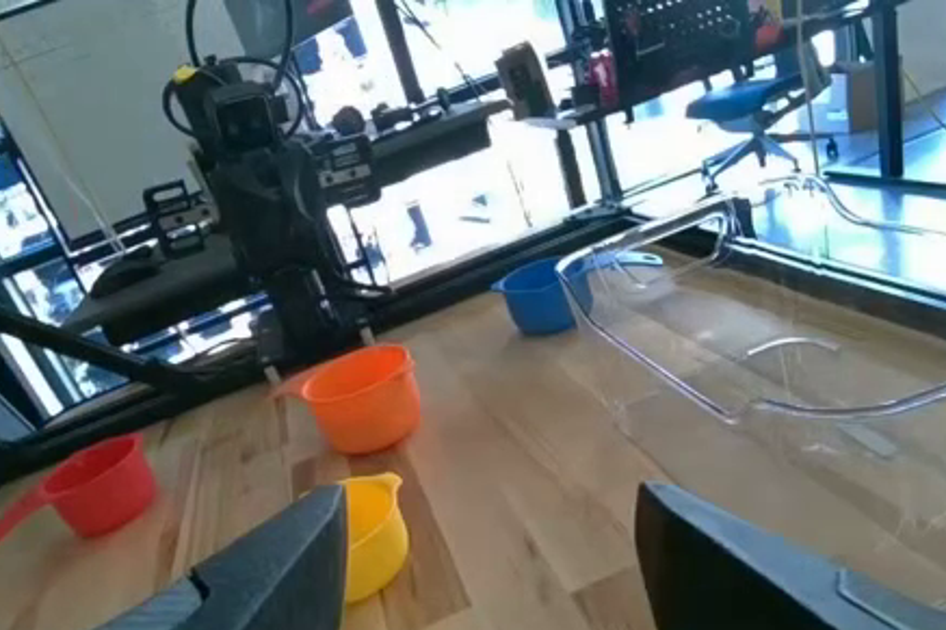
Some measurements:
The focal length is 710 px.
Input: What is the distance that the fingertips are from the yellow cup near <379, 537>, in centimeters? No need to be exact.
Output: about 27 cm
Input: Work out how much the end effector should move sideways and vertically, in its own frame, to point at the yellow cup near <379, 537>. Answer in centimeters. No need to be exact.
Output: left 4 cm; down 14 cm
